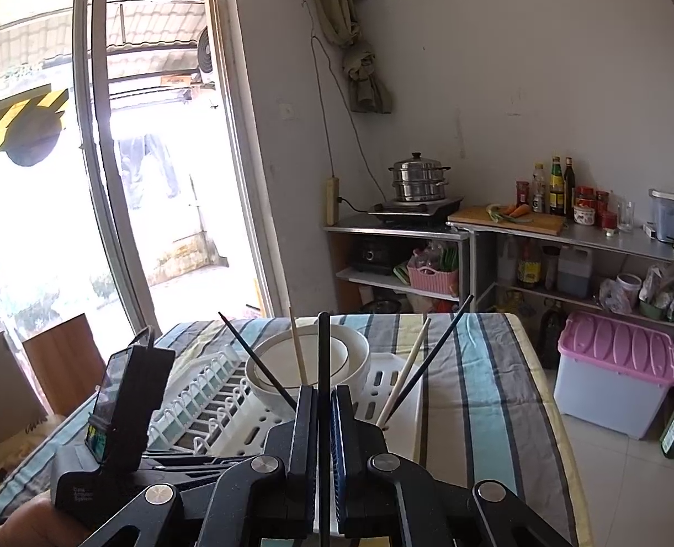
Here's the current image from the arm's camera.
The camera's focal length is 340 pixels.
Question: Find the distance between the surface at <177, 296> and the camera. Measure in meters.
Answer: roughly 2.873 meters

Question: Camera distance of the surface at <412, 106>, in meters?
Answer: roughly 1.649 meters

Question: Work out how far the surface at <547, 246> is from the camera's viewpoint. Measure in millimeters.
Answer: roughly 1329 millimeters

